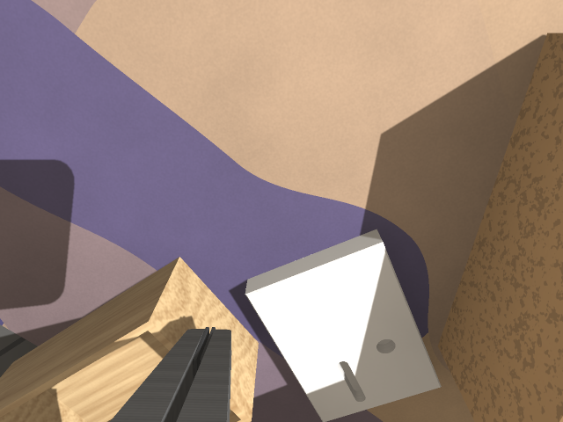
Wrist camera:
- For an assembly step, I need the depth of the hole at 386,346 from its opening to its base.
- ~0.5 centimeters
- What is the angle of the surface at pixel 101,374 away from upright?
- ~90°
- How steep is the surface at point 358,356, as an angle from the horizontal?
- ~0°
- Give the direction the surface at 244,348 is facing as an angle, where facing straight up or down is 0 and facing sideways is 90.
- ~90°
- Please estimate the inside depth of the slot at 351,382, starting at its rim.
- ~0.5 centimeters
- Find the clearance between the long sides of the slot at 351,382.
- ~0.4 centimeters
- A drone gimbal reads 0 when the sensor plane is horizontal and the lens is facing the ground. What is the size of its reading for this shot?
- ~24°
